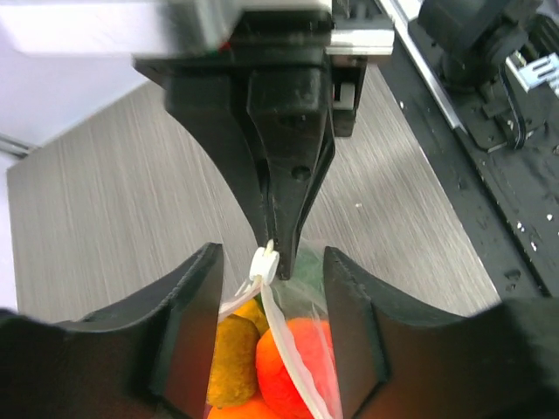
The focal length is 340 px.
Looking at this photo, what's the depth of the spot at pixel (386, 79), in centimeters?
45.0 cm, roughly.
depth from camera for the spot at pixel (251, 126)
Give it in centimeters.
Approximately 12.0 cm.
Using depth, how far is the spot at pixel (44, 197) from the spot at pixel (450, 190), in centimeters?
Best guess: 67.3 cm.
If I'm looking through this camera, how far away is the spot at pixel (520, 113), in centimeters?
Around 37.4 cm.
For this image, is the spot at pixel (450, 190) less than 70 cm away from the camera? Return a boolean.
true
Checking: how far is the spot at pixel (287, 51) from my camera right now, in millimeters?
I'd estimate 96 mm.
